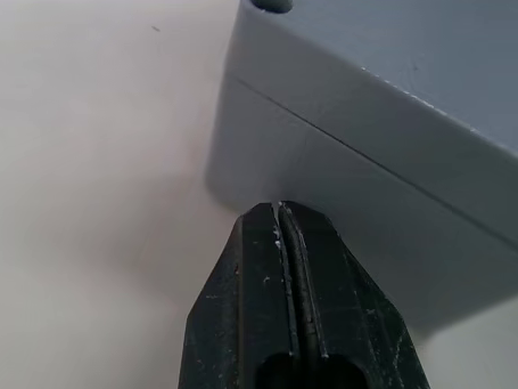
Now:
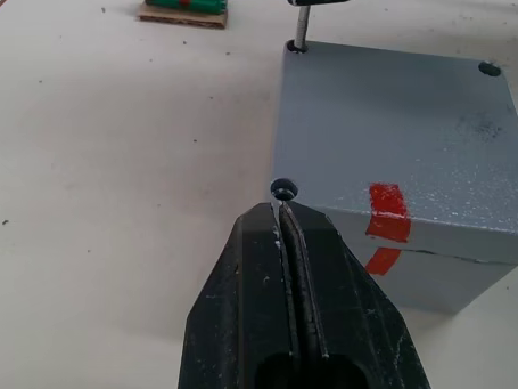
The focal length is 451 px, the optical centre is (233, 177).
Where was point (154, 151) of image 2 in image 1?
[99, 28]
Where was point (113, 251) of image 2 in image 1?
[24, 148]
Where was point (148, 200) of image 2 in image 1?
[85, 87]
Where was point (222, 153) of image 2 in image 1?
[194, 42]
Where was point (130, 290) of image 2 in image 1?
[44, 203]
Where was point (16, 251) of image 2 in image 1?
out of view
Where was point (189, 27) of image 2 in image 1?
out of view
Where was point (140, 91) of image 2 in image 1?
out of view
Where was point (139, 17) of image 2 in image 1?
out of view
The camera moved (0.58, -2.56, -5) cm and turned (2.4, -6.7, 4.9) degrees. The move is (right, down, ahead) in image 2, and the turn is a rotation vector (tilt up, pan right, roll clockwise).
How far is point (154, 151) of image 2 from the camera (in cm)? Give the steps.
Match in image 1: (99, 28)
Lens distortion: small
With the camera's turn undone = (99, 28) rotated by (-2.4, 6.7, -4.9) degrees = (145, 62)
Disparity in y = 62 - 151 = -89 px
Pixels from centre = 62 - 177 = -115 px
Depth = (focal length * move down - pixels from centre * move ahead) / disparity = (451 * (-2.56) - (-115) * (-5)) / (-89) = (-1154.56 - 575) / (-89) = -1729.56 / (-89) = 19.4 cm
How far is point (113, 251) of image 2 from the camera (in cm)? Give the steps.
Match in image 1: (24, 148)
Lens distortion: small
With the camera's turn undone = (24, 148) rotated by (-2.4, 6.7, -4.9) degrees = (84, 183)
Disparity in y = 183 - 251 = -68 px
Pixels from centre = 183 - 177 = 6 px
Depth = (focal length * move down - pixels from centre * move ahead) / disparity = (451 * (-2.56) - 6 * (-5)) / (-68) = (-1154.56 - (-30)) / (-68) = -1124.56 / (-68) = 16.5 cm
